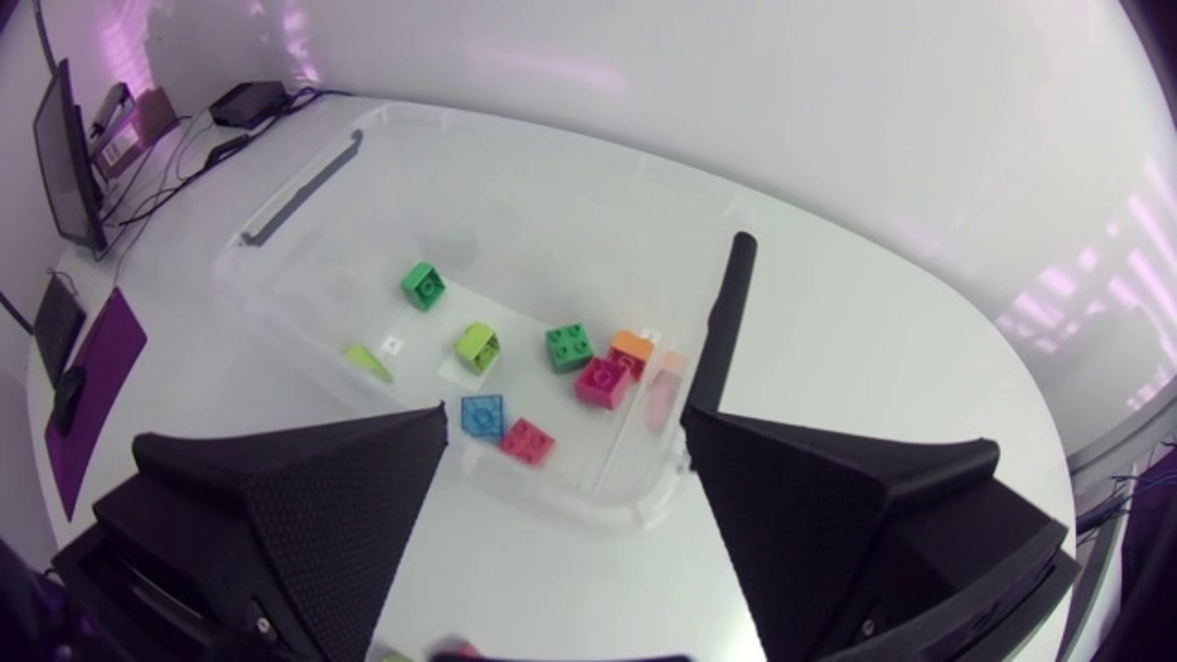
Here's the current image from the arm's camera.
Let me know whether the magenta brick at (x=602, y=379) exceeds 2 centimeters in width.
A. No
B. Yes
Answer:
B
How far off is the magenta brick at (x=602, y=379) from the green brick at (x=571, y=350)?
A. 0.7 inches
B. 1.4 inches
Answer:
B
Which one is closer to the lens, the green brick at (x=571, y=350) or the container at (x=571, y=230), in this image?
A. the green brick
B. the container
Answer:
B
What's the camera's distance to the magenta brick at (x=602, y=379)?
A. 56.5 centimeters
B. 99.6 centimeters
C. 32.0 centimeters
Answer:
C
